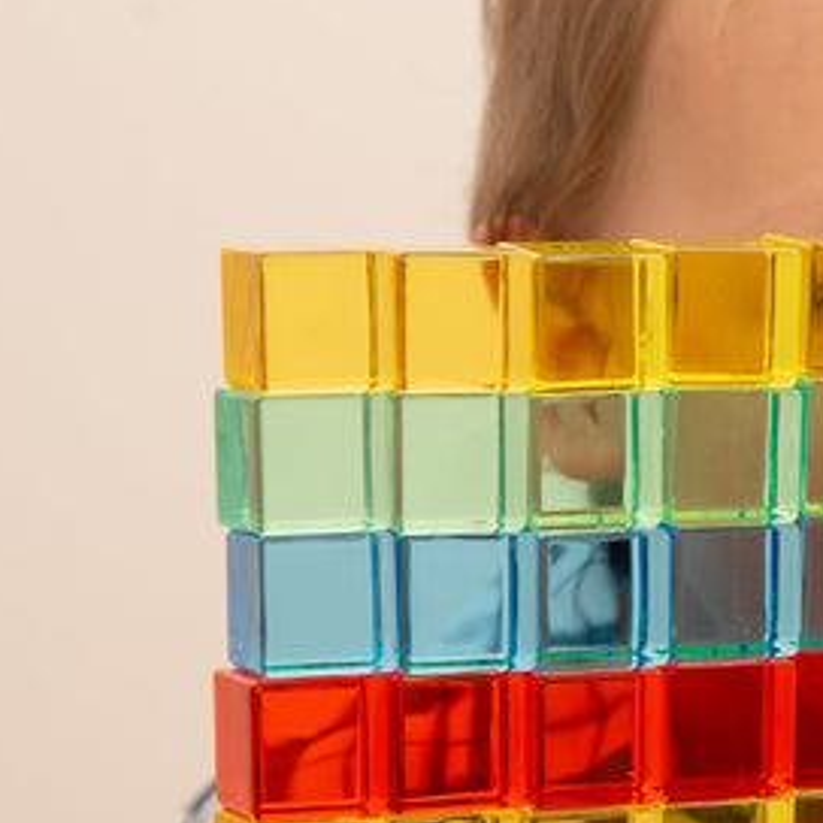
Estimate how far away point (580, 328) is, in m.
0.772
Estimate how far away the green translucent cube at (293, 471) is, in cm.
76.1
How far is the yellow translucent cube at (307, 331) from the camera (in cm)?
75.7
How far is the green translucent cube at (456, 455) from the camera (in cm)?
76.6
